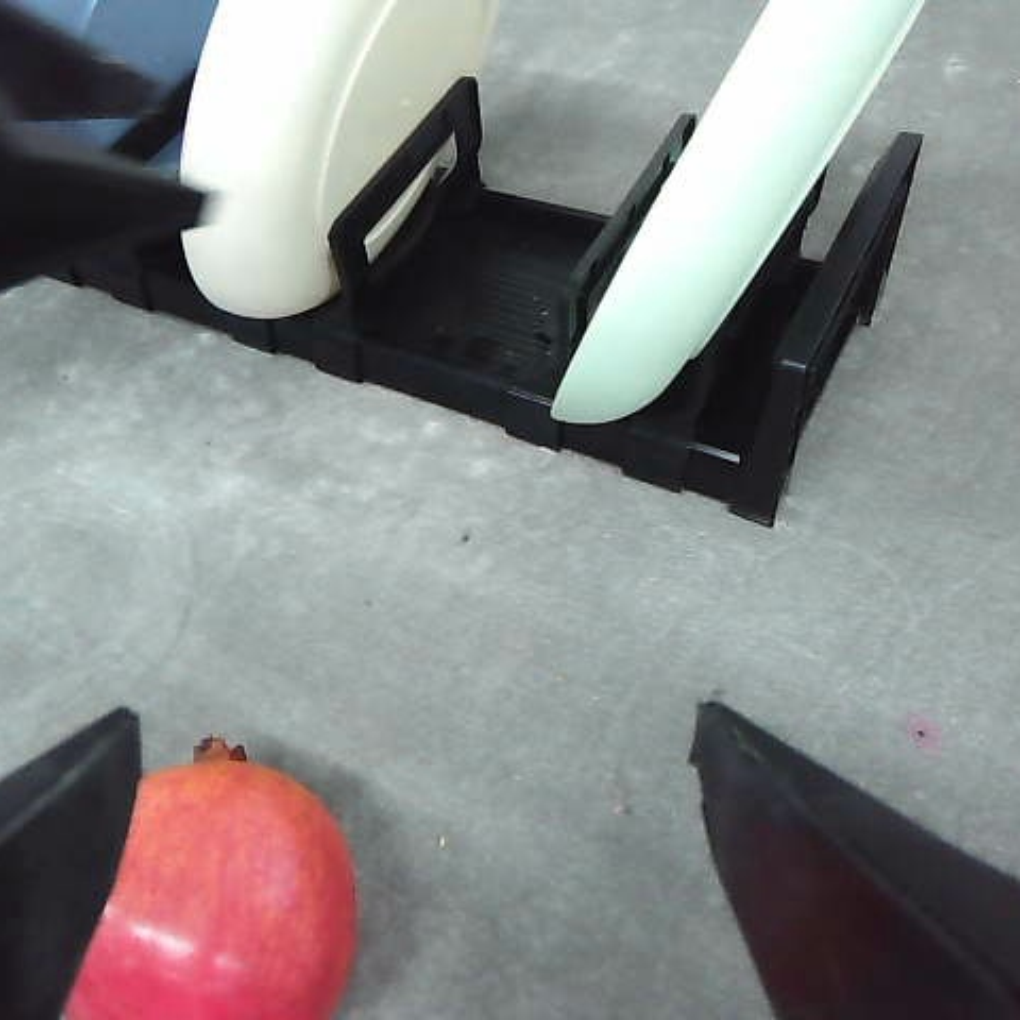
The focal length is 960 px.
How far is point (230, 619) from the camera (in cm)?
36.5
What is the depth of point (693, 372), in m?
0.336
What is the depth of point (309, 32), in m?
0.301
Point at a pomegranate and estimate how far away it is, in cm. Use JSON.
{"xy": [230, 912], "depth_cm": 22.6}
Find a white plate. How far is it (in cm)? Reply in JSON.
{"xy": [814, 58], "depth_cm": 21.7}
